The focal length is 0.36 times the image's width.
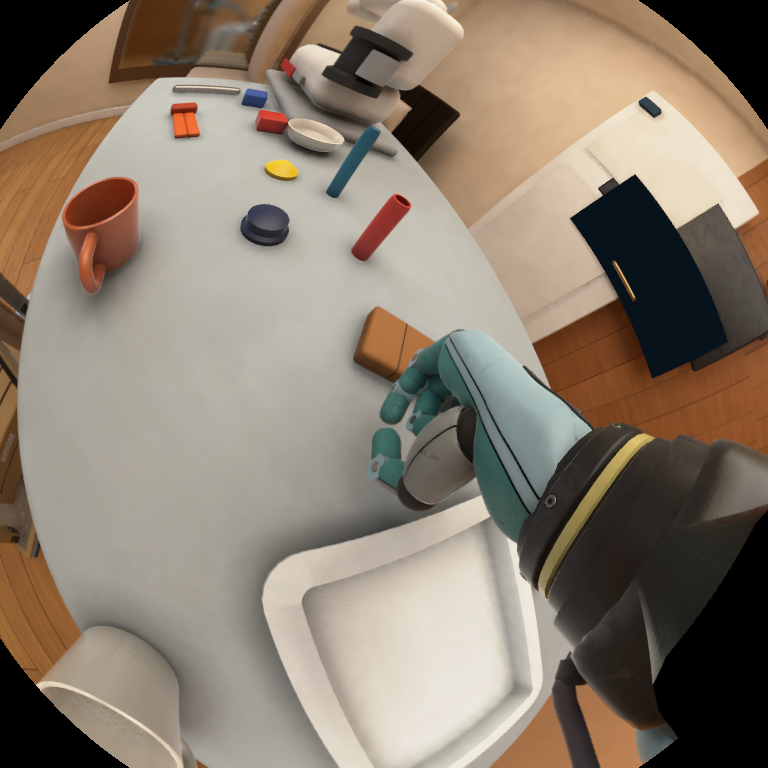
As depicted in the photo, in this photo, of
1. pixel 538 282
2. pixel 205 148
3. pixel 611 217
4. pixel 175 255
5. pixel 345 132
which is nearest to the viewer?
pixel 175 255

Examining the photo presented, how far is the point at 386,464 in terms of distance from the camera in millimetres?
147

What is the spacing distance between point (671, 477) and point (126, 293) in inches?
11.61

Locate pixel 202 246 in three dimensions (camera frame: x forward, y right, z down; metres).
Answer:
(0.192, -0.164, -0.124)

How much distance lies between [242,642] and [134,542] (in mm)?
96

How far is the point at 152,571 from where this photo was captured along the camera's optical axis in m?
0.100

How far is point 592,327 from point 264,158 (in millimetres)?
1635

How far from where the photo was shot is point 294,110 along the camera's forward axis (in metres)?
0.322

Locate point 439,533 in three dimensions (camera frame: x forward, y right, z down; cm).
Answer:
(18.7, 4.2, 11.3)

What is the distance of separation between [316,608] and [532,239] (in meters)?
1.713

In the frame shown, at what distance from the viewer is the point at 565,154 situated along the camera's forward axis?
917 millimetres

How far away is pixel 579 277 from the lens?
1115 mm

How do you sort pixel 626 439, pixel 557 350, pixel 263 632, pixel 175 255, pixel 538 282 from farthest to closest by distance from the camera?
pixel 557 350 → pixel 538 282 → pixel 175 255 → pixel 263 632 → pixel 626 439

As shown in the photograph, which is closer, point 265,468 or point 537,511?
point 537,511

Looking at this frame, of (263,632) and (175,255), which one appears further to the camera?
(175,255)

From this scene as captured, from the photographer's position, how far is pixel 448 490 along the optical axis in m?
0.106

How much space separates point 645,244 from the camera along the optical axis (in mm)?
778

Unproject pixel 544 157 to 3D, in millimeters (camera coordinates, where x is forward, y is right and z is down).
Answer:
(1096, 986, -1392)

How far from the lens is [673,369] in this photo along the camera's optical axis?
0.878 meters

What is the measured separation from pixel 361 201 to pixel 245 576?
450 millimetres

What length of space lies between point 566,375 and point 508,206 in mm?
1064

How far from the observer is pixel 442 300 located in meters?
0.356

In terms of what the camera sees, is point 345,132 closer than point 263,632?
No
